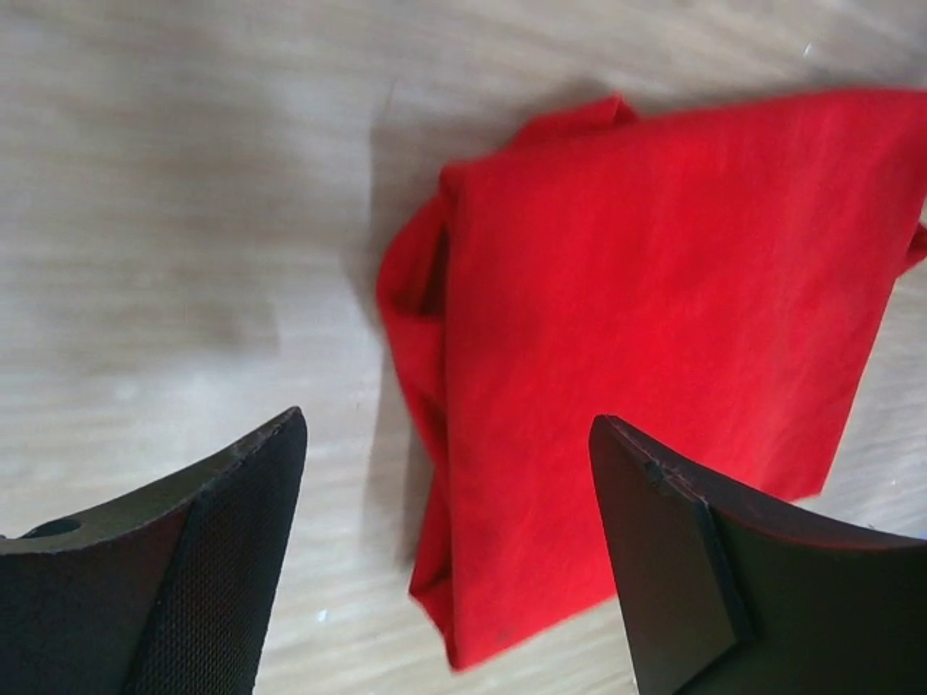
Question: Distance from the jaw tips to the red cloth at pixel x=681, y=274 along the approach axis? Answer in a sentence.
Answer: Ignoring sideways offset, the red cloth is ahead of the fingertips along the approach axis by 2.4 in.

Question: Is the red cloth left or right of the gripper, and by how much? Answer in a sentence.
Answer: In the left-right direction, the red cloth is displaced from the claw by 3.1 in to the right.

